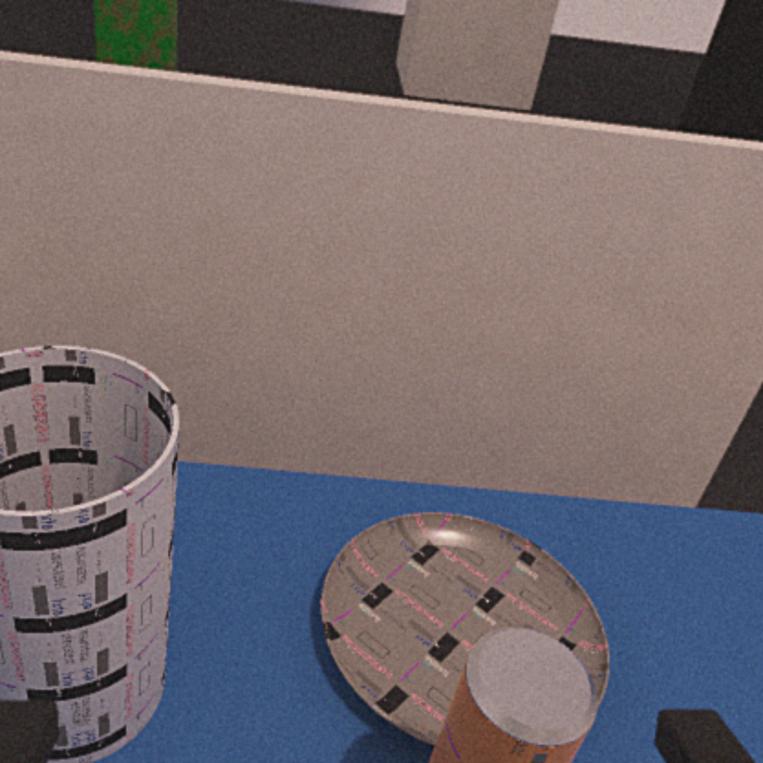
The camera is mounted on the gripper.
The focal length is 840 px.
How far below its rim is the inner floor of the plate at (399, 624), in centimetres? 1.3 cm
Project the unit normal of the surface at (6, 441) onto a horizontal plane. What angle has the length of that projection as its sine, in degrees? 89 deg
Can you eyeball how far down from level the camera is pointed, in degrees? 36 deg
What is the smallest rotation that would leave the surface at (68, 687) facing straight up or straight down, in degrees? 89 deg
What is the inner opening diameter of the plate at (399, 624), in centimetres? 16.9 cm
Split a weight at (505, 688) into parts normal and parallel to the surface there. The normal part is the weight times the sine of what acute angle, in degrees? 90 deg
